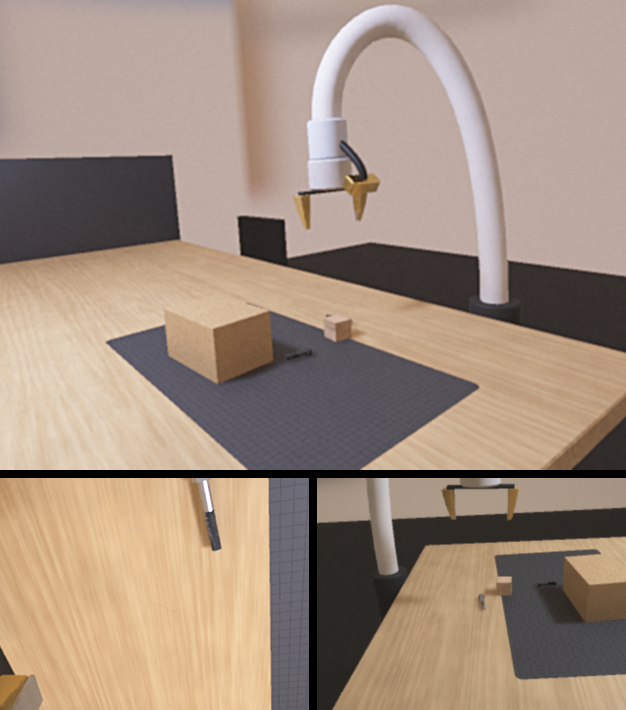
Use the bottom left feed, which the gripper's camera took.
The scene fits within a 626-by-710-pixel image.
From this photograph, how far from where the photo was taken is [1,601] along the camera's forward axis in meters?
0.300

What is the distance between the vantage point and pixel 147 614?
289mm

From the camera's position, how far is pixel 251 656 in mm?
299

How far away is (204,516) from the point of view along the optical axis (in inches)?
9.51

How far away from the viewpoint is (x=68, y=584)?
28.4 cm

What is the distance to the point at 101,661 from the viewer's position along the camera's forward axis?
1.059ft

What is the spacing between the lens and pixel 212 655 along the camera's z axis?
0.998ft

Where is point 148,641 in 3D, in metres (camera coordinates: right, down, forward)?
(-0.005, 0.043, 0.304)

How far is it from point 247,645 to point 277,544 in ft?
0.325

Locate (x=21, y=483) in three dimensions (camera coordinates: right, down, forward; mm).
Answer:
(-89, -75, 247)

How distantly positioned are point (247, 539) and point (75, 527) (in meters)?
0.127

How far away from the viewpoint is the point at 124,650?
12.29 inches

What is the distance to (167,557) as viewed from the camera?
26.1 cm

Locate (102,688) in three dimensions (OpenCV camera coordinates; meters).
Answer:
(-0.053, 0.097, 0.341)
